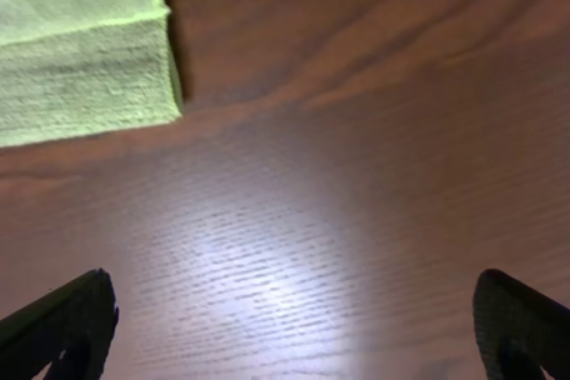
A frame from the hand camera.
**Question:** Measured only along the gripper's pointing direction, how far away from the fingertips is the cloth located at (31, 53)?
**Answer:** 0.154 m

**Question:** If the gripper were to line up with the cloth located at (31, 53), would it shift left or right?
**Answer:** left

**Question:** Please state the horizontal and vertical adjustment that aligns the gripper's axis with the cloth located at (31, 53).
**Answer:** left by 0.143 m, up by 0.029 m

